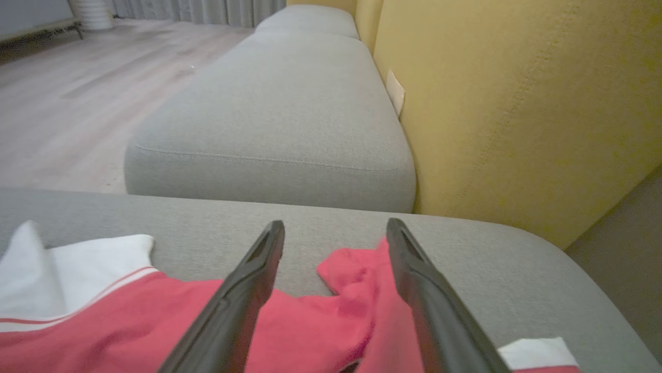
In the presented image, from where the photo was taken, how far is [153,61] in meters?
1.78

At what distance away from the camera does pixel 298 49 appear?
87.8 cm

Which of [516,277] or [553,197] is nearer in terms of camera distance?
[516,277]

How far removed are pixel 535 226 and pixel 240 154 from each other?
0.52 m

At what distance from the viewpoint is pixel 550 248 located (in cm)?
32.8

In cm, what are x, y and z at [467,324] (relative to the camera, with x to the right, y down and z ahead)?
(3.4, 2.9, 6.2)

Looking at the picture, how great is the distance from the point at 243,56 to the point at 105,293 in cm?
80.6

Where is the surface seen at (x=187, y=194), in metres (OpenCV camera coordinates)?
(-0.253, -0.022, 0.446)

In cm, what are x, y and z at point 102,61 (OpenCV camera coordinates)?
(-160.0, -101.2, 169.6)

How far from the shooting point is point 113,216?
0.896 ft

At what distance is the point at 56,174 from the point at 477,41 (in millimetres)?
1268

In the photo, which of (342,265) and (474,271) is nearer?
(342,265)

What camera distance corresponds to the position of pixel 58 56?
1723mm

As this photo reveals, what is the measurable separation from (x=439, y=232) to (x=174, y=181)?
432 mm

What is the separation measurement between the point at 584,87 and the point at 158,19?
160.78 inches

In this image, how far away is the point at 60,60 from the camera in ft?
5.48

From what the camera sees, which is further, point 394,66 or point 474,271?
point 394,66

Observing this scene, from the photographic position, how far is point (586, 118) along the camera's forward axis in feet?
0.99

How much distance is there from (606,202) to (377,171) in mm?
378

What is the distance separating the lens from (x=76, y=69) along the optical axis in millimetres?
1559

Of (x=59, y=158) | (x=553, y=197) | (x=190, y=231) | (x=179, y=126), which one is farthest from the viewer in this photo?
(x=59, y=158)

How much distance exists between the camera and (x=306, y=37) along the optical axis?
41.54 inches

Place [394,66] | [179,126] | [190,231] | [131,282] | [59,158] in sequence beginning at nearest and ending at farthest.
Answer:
[131,282] < [190,231] < [179,126] < [394,66] < [59,158]
